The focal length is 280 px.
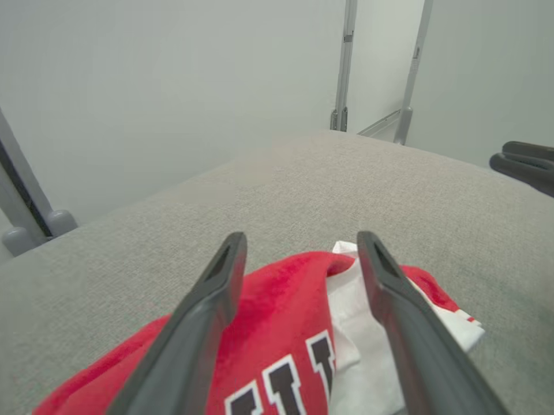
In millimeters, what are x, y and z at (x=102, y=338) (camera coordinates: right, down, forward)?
(-116, 87, 194)

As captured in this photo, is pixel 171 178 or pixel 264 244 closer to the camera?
pixel 264 244

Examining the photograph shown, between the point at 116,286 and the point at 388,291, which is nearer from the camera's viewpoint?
the point at 388,291

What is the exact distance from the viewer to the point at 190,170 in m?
0.77

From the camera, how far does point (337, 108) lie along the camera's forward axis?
1158 mm

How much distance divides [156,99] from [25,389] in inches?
23.36

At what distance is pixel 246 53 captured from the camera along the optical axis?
763 millimetres

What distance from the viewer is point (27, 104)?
1.606 ft

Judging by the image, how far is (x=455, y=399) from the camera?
48 millimetres

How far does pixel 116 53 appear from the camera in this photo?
0.55m

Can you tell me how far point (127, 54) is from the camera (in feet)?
1.86

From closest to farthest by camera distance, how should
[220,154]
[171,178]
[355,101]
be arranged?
[171,178]
[220,154]
[355,101]

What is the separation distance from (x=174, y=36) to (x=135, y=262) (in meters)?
0.55

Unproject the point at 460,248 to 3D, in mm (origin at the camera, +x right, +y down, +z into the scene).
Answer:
(204, 45, 289)

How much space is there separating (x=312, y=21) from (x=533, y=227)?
86.3 centimetres

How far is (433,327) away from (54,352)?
0.743 ft

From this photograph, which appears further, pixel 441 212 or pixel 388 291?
pixel 441 212

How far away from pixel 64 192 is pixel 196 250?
1.500ft

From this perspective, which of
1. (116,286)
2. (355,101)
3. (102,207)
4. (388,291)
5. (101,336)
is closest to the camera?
(388,291)

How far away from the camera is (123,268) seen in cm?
25.1

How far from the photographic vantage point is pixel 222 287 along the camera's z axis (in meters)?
0.08

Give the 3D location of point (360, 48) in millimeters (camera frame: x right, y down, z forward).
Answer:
(330, -628, 1098)

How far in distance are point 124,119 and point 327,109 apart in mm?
768
